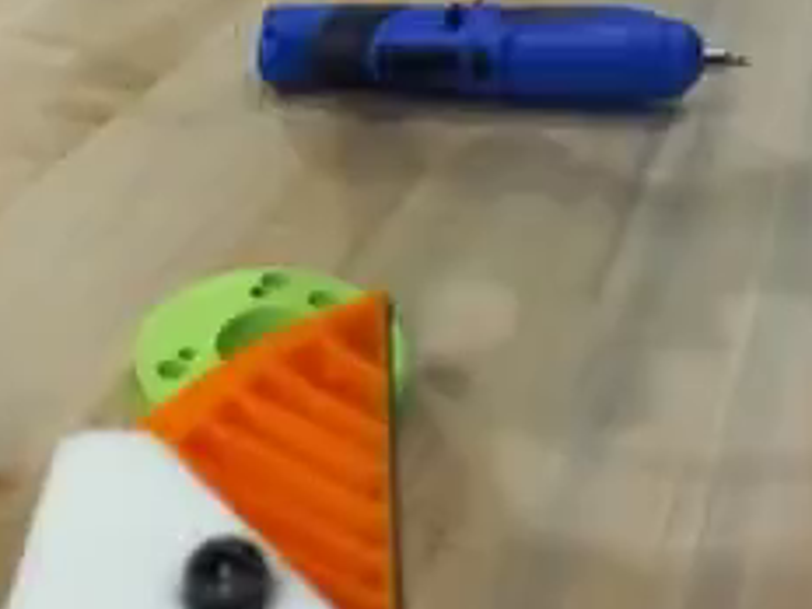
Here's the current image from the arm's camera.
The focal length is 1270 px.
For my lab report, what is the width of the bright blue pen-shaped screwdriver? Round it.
5 centimetres

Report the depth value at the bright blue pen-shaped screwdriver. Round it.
57 centimetres

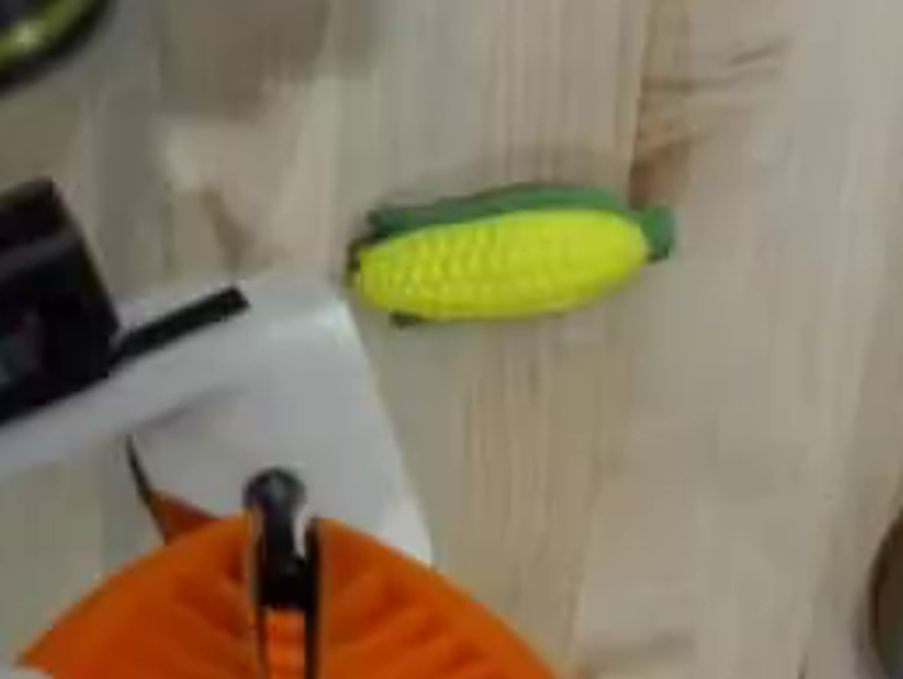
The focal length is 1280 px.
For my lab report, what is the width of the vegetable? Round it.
4 centimetres

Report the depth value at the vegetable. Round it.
36 centimetres

